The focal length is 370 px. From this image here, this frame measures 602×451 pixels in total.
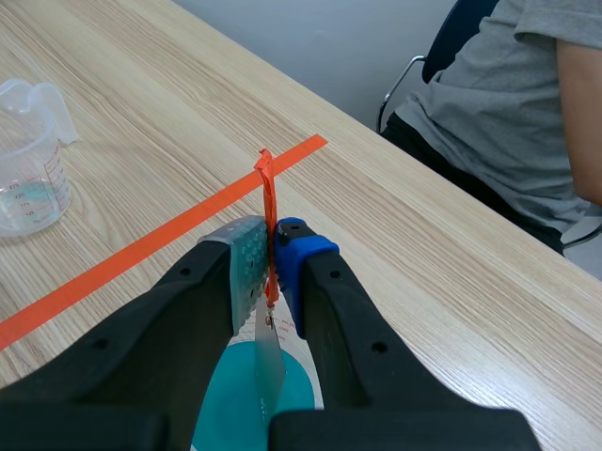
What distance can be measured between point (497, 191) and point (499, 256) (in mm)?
299

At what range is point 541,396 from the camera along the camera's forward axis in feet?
0.947

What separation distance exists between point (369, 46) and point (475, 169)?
0.424 meters

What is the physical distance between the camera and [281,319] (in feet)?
0.959

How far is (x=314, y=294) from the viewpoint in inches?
3.54

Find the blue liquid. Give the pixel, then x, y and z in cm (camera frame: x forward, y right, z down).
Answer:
(235,394), at (23.2, -4.5, 10.8)

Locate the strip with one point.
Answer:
(267, 362)

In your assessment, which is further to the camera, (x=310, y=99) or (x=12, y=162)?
(x=310, y=99)

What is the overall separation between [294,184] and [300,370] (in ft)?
0.660

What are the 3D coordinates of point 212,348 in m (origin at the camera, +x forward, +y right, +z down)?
(0.095, -0.025, 0.032)

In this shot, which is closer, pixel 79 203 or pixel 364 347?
pixel 364 347

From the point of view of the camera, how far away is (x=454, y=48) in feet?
2.428

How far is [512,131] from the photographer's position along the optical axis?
1.907ft

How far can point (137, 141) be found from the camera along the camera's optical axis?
1.288 feet

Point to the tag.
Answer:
[270,199]

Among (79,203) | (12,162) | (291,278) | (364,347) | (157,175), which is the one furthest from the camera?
(157,175)

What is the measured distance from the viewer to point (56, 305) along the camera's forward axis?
0.274 metres

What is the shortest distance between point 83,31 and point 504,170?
0.676 meters

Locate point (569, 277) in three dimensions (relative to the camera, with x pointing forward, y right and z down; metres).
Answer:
(0.367, 0.265, 0.055)

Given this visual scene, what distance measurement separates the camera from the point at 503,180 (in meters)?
0.618
